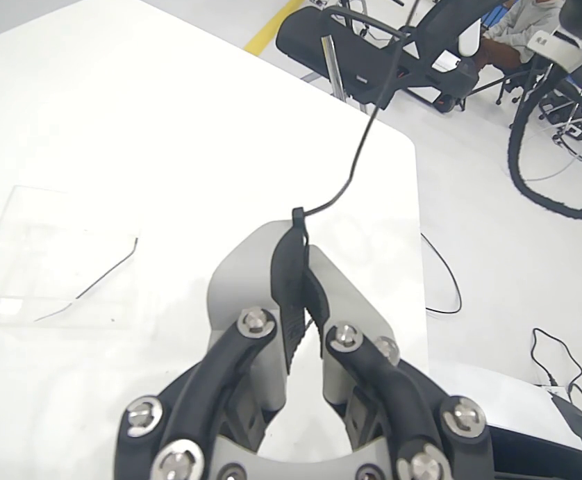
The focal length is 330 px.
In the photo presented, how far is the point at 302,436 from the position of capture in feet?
0.829

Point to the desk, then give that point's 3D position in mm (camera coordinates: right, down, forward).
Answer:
(57, 87), at (-266, -174, 374)

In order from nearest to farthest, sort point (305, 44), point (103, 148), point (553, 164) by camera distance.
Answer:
point (103, 148) < point (305, 44) < point (553, 164)

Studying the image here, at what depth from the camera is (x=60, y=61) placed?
400 mm

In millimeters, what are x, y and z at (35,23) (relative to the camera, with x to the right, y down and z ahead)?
(-333, -280, 418)

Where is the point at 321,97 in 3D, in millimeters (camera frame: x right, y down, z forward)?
(55, -253, 590)

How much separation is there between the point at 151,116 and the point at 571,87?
3.751 metres

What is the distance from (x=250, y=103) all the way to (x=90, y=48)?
8.70 inches

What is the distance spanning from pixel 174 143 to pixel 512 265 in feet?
5.837

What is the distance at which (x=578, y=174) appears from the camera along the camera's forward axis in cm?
267.4

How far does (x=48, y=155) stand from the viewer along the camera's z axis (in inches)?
12.55

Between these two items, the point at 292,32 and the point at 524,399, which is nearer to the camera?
the point at 524,399

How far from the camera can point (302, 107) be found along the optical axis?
0.546 metres

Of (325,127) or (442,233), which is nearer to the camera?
(325,127)

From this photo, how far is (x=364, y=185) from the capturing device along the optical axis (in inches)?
18.97

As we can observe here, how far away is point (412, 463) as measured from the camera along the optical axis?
0.060 metres

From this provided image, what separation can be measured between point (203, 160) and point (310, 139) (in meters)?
0.179

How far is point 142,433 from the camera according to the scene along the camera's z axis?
69mm
